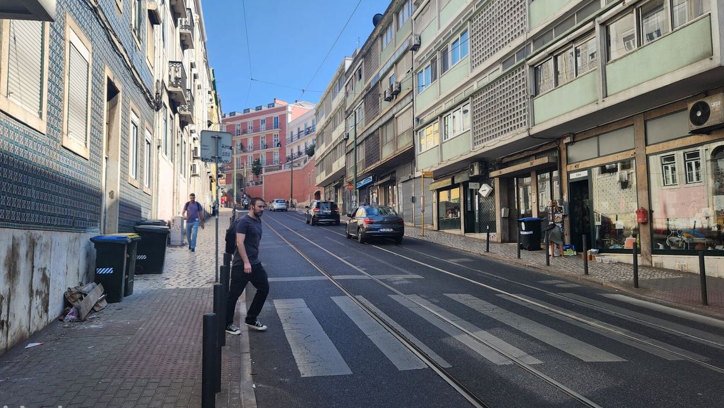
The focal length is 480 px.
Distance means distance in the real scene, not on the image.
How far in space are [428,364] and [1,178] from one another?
469cm

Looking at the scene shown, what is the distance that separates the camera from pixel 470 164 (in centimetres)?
2150

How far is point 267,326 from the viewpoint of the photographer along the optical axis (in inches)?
248

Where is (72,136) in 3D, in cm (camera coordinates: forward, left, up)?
(748, 458, 107)

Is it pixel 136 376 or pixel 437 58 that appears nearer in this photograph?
pixel 136 376

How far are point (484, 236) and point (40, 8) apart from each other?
64.8ft

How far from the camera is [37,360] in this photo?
455 centimetres

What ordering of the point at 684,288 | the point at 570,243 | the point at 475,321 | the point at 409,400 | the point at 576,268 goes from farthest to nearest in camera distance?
1. the point at 570,243
2. the point at 576,268
3. the point at 684,288
4. the point at 475,321
5. the point at 409,400

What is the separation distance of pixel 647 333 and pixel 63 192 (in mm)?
8059

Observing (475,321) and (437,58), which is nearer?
(475,321)

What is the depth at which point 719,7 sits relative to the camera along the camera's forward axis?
972cm

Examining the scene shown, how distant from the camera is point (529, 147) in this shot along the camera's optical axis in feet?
58.3

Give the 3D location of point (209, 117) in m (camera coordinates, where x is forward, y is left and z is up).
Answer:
(45.11, 14.45, 8.14)

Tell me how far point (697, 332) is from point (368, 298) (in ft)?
15.2

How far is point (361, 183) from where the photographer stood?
130ft

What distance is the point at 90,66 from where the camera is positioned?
8508 millimetres

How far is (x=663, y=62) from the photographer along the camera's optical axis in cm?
1085

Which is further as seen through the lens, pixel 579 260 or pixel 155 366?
pixel 579 260

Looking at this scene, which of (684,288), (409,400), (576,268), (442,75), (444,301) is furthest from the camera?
(442,75)

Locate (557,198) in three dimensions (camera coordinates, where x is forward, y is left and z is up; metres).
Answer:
(16.64, -6.73, 0.18)

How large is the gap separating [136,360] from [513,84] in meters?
15.8

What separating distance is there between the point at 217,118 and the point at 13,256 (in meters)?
52.6

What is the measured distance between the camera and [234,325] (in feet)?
20.1
